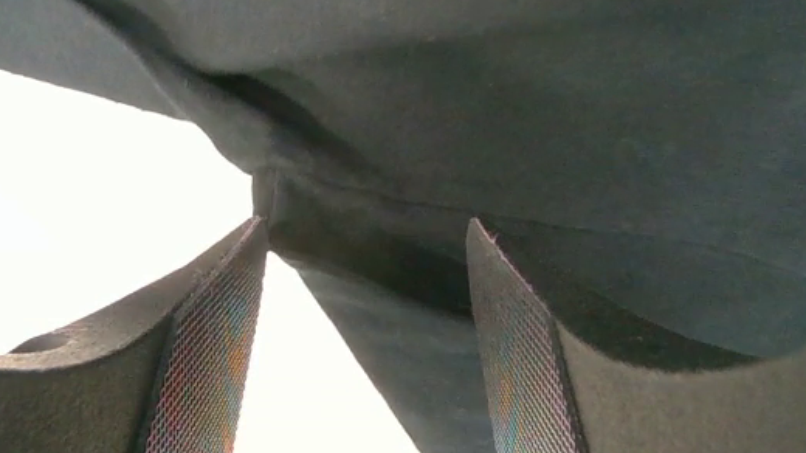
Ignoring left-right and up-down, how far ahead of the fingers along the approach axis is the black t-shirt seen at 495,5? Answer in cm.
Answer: ~3.3 cm.
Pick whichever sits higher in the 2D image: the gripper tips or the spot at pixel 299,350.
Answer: The gripper tips.
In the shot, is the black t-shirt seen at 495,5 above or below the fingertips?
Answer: Above.
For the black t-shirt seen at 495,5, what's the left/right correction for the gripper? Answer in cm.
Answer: Right 2.9 cm.
